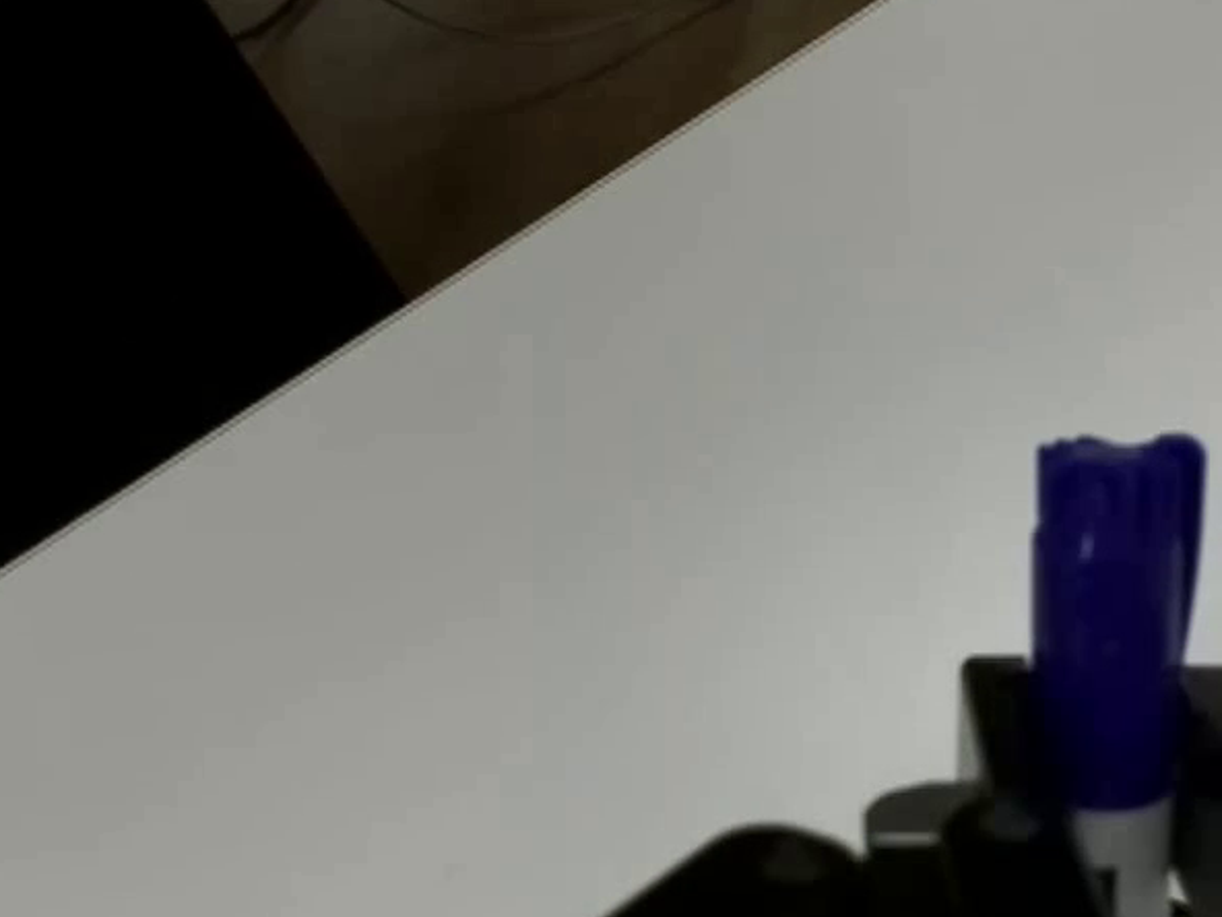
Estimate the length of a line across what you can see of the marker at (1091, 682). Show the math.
Physical span ≈ 1.5 cm
Endpoints: (1035, 680), (1180, 687)
Span in the image = √((1180 − 1035)² + (687 − 680)²) = 145 px
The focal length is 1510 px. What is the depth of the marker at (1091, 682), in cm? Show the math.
Depth = focal length × physical span ÷ span in the image = 1510 × 1.5 ÷ 145 = 15.6 cm
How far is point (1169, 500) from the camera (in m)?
0.152
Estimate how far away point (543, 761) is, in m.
0.324
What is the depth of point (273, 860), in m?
0.320
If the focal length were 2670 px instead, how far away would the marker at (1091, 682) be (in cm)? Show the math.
Depth = focal length × physical span ÷ span in the image = 2670 × 1.5 ÷ 145 = 27.6 cm
